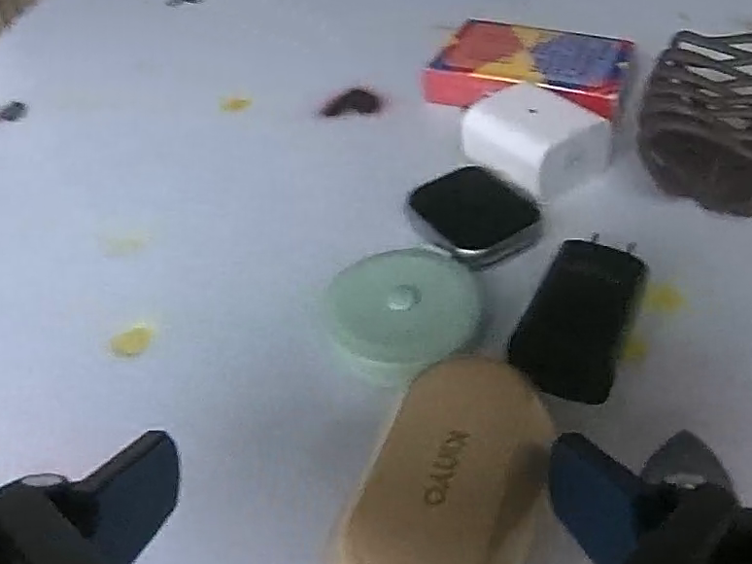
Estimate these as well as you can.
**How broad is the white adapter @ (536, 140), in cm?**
5.7 cm

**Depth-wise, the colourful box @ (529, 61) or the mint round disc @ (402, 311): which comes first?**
the mint round disc

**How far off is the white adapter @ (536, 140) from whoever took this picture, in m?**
0.256 m

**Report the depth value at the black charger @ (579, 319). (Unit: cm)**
19.9 cm

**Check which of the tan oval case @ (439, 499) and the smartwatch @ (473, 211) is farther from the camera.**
the smartwatch

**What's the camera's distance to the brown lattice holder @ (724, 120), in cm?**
22.6 cm

